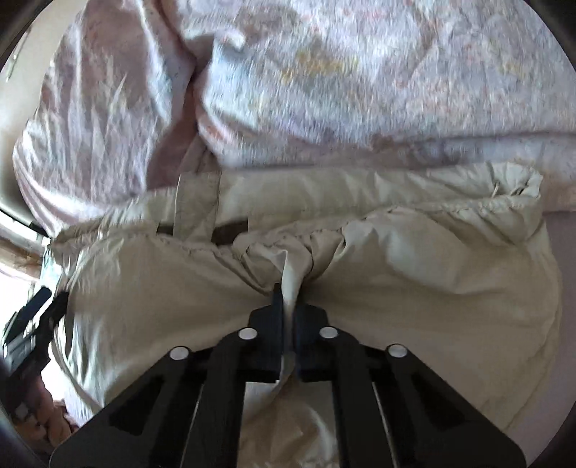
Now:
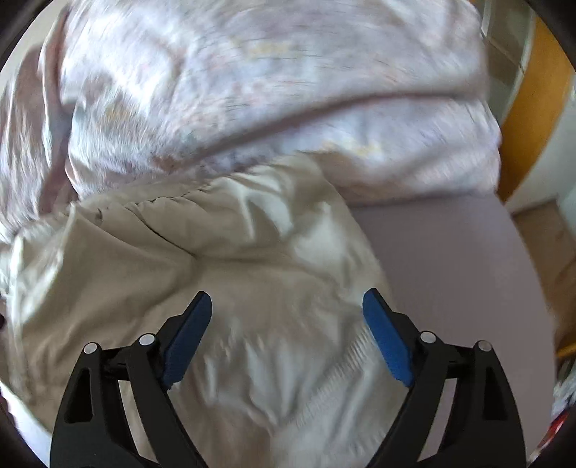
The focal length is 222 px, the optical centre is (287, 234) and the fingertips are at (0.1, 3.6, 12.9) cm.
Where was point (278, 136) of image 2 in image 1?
[486, 142]
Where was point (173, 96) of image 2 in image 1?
[415, 70]
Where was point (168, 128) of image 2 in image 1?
[408, 106]
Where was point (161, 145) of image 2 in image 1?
[397, 123]
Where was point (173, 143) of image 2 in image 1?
[411, 126]
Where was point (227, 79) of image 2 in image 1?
[479, 79]
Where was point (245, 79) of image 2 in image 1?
[493, 86]
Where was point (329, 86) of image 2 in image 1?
[542, 119]
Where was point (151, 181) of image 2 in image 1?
[353, 158]
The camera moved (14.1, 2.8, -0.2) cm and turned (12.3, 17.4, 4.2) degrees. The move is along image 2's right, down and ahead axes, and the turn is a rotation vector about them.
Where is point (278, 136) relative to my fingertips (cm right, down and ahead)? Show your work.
Same point in image 1: (486, 142)
Lens distortion: too large to triangulate
Depth: about 19.4 cm
Right of the camera: about -0.9 cm
Down from the camera: about -9.2 cm
From the fingertips = (right, down, depth) - fingertips = (-0.9, -9.2, 19.4) - (0.1, 3.6, 12.9) = (-1.0, -12.8, 6.5) cm
If I closed now, would that point be between the fingertips? no
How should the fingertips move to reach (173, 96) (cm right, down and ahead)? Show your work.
Same point in image 1: (415, 70)
Lens distortion: too large to triangulate
Depth: about 14.3 cm
Right of the camera: about -9.7 cm
Down from the camera: about -11.7 cm
From the fingertips = (right, down, depth) - fingertips = (-9.7, -11.7, 14.3) - (0.1, 3.6, 12.9) = (-9.8, -15.3, 1.4) cm
If I closed now, would that point be between the fingertips? no
